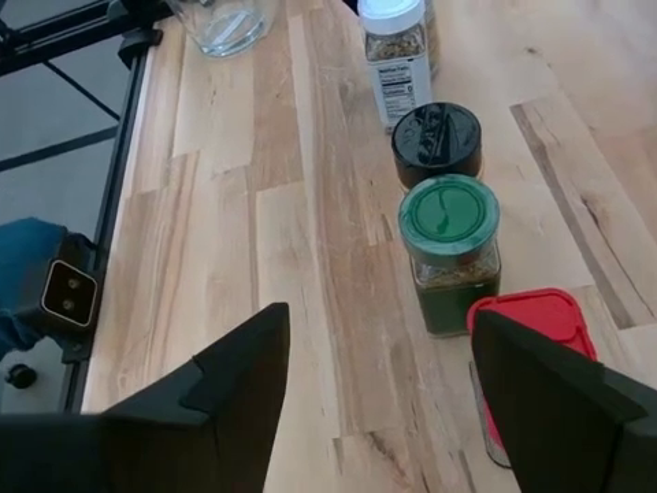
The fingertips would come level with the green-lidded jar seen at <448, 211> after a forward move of 9.9cm.
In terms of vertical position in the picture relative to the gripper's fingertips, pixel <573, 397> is further down.
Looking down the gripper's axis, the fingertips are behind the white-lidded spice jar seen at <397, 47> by 23.1cm.
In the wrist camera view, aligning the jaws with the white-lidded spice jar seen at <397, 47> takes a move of 2.6cm right and 7.9cm up.
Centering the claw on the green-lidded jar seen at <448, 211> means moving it 3.7cm right and 0.1cm up.
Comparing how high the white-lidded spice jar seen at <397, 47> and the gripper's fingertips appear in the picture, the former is higher.
